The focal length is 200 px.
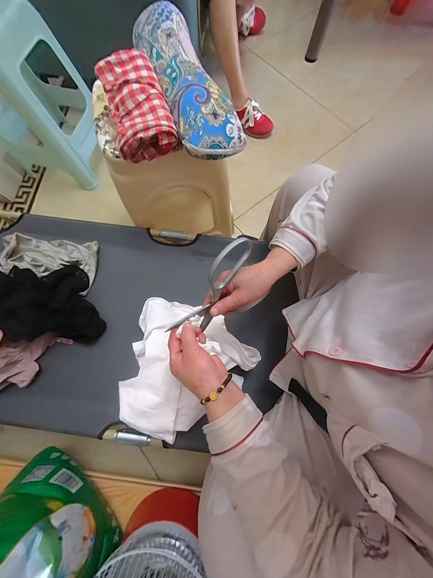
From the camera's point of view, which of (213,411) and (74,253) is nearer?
(213,411)

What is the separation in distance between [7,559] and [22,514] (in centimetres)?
9.4

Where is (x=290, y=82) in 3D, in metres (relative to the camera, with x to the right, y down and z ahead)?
(0.389, -1.086, 1.048)

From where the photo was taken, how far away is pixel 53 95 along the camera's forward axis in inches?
35.20

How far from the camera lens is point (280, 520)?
210mm

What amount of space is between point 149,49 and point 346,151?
1034mm

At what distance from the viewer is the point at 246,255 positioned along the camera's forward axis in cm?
30.1

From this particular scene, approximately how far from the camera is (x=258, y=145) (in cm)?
96.8

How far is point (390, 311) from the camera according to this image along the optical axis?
22.5 cm

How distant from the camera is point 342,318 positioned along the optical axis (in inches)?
10.65

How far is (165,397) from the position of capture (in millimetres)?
412

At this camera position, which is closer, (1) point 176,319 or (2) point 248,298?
(2) point 248,298

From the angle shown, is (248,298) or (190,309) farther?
(190,309)

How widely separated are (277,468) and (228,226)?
65.6cm

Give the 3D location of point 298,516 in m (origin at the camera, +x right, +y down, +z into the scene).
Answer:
(0.087, 0.244, 0.213)

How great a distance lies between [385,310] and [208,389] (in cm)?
23.5

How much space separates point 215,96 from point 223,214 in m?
0.32

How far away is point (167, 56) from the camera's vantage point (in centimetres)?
40.0

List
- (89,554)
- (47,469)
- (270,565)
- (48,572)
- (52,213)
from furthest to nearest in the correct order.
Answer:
1. (52,213)
2. (47,469)
3. (89,554)
4. (48,572)
5. (270,565)

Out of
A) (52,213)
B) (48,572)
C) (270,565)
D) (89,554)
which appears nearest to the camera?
(270,565)

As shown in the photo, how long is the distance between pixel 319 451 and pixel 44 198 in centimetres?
126.1

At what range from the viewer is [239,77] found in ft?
2.69

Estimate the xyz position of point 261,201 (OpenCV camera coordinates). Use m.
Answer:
(0.207, -0.396, 0.904)
